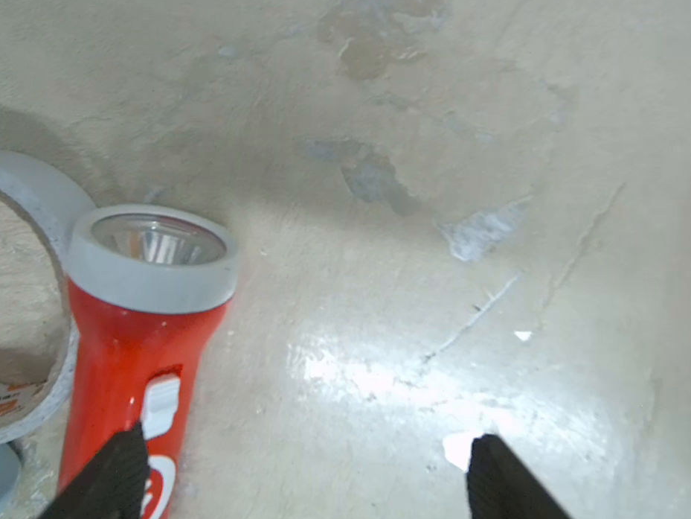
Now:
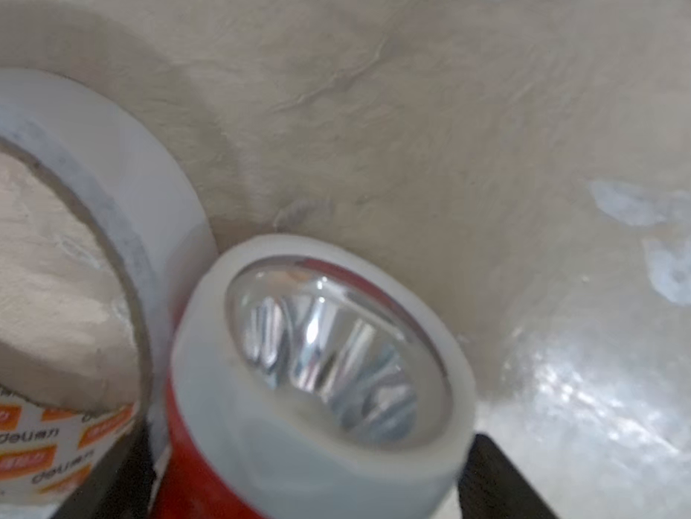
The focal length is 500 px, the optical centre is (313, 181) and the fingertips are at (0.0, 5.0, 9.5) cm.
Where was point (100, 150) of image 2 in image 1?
[33, 178]
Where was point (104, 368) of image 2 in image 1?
[48, 333]
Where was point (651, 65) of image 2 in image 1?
[314, 75]
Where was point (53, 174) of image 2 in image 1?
[6, 195]
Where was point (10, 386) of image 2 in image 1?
out of view
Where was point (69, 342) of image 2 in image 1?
[24, 321]
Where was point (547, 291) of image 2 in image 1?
[299, 211]
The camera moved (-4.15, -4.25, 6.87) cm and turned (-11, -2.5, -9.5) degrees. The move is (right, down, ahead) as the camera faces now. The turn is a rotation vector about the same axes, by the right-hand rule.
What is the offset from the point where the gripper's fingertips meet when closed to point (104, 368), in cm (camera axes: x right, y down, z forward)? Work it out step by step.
Same point in image 1: (48, 333)
Lens distortion: small
With the camera's turn undone = (48, 333) rotated by (11, 2.5, 9.5) degrees = (70, 190)
Shift in y = 190 - 368 = -178 px
Pixels from centre = 190 - 181 = 9 px
Depth = (focal length * move down - pixels from centre * move ahead) / shift = (500 * (-4.25) - 9 * 6.87) / (-178) = (-2125 - 61.83) / (-178) = -2186.83 / (-178) = 12.3 cm
Right of the camera ≈ -5.1 cm
Down from the camera ≈ 4.3 cm
From the fingertips = (right, down, depth) - fingertips = (-5.1, 4.3, 12.3) - (0.0, 5.0, 9.5) = (-5.1, -0.7, 2.8) cm
If I closed now, would that point be between the fingertips? no
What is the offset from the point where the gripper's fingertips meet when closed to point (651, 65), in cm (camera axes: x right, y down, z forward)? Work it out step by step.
Same point in image 1: (314, 75)
Lens distortion: small
With the camera's turn undone = (314, 75) rotated by (11, 2.5, 9.5) degrees = (363, -27)
Shift in x = 363 - 651 = -288 px
Pixels from centre = 363 - 313 = 50 px
Depth = (focal length * move right - pixels from centre * move ahead) / shift = (500 * (-4.15) - 50 * 6.87) / (-288) = (-2075 - 343.5) / (-288) = -2418.5 / (-288) = 8.4 cm
Right of the camera ≈ 5.7 cm
Down from the camera ≈ -1.8 cm
From the fingertips = (right, down, depth) - fingertips = (5.7, -1.8, 8.4) - (0.0, 5.0, 9.5) = (5.7, -6.8, -1.1) cm
If I closed now, would that point be between the fingertips? no
